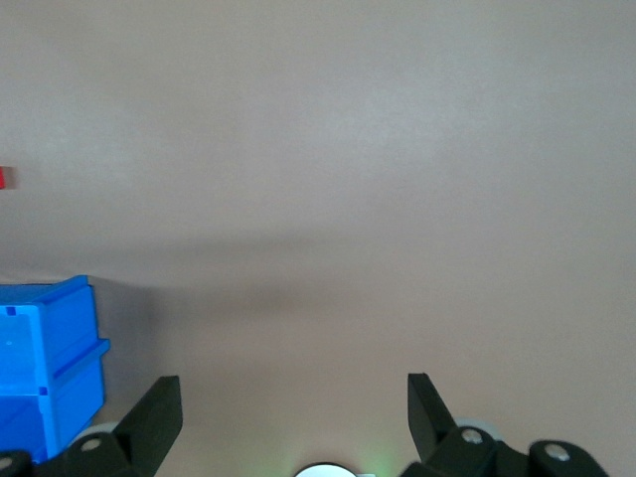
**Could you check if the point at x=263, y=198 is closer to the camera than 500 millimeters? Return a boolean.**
false

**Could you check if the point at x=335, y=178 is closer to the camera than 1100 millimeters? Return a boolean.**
true

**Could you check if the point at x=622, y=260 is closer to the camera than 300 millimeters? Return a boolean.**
false

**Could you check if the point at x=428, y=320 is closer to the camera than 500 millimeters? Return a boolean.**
false

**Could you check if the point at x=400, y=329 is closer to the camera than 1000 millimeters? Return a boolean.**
true

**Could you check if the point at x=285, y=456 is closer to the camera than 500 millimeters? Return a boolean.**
false

